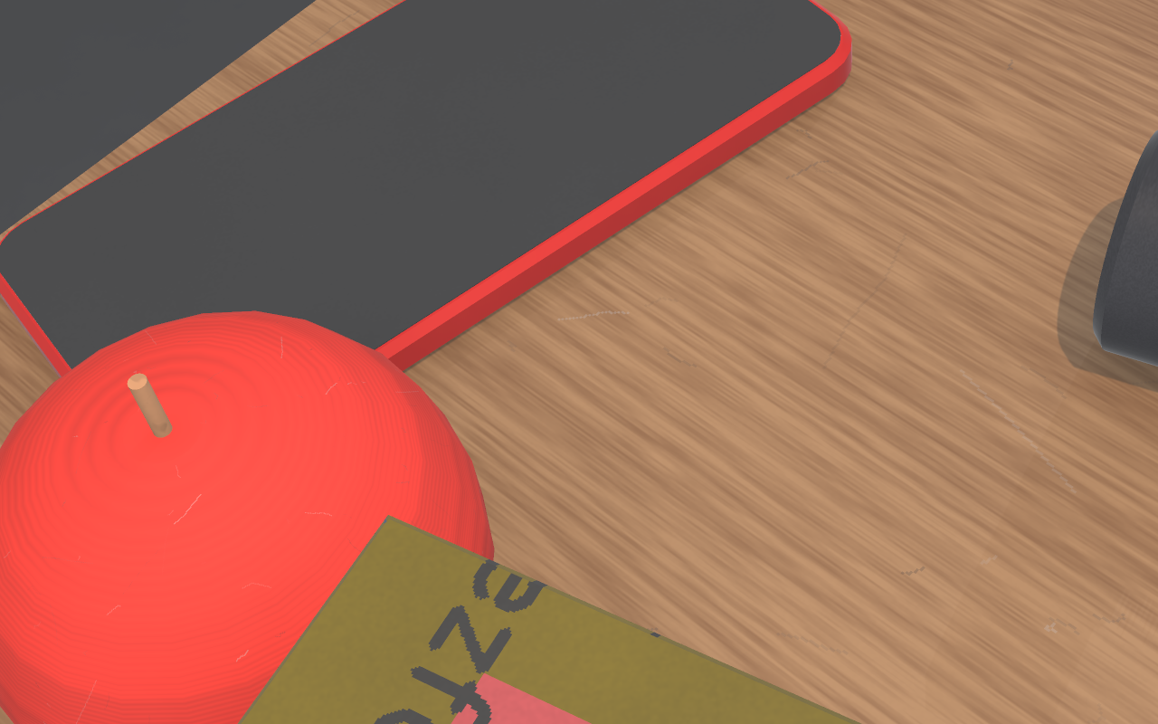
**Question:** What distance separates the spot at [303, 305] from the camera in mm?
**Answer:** 327 mm, roughly.

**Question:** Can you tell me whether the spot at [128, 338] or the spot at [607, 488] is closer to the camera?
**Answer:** That's the spot at [128, 338].

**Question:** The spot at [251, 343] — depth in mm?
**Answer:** Close to 250 mm.

